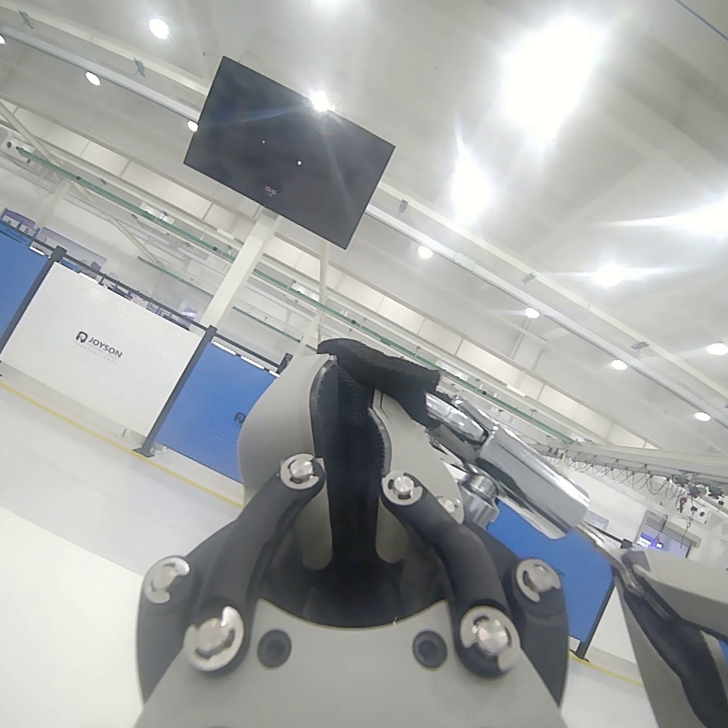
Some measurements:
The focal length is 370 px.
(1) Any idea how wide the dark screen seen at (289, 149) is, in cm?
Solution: Probably around 97.0 centimetres.
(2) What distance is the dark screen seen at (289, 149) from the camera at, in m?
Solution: The dark screen seen at (289, 149) sits about 3.296 metres away.
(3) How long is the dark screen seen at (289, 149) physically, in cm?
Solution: About 176.4 centimetres, I think.
